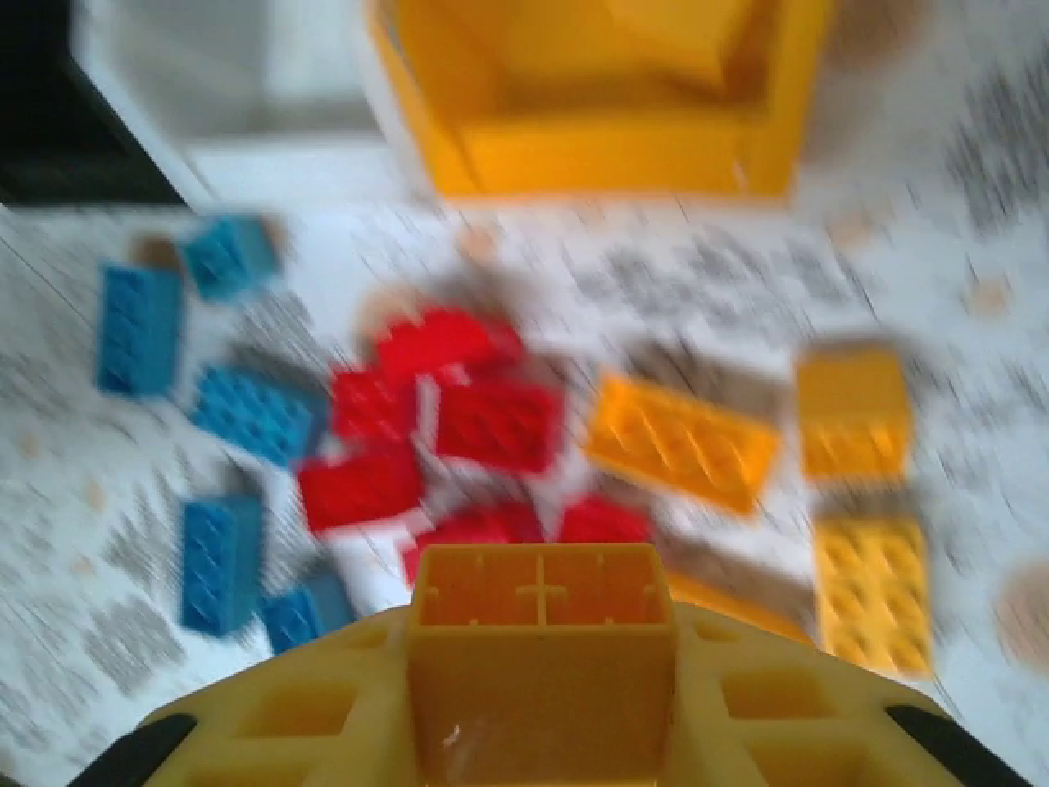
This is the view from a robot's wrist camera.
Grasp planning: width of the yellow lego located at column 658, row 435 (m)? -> About 0.031 meters, judging by the image.
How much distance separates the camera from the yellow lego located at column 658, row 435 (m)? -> I'd say 0.221 meters.
